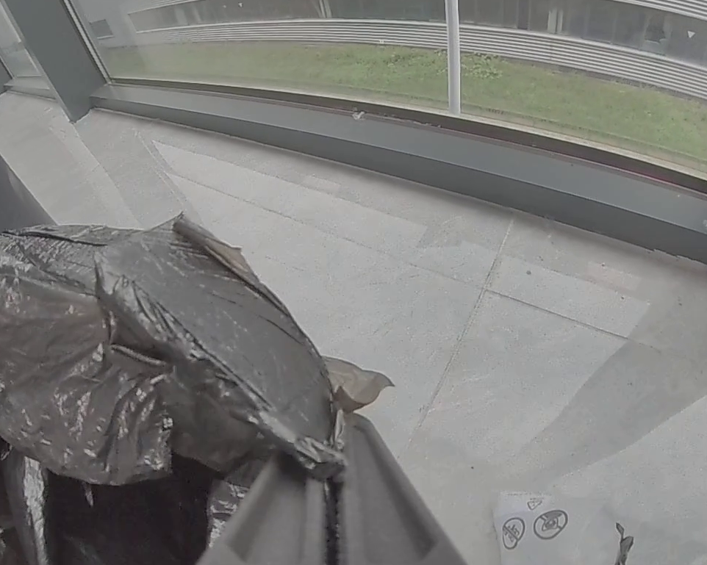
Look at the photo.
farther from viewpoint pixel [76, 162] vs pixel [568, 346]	pixel [76, 162]
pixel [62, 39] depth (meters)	0.728
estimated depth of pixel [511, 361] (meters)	0.354
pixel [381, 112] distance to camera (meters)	0.527
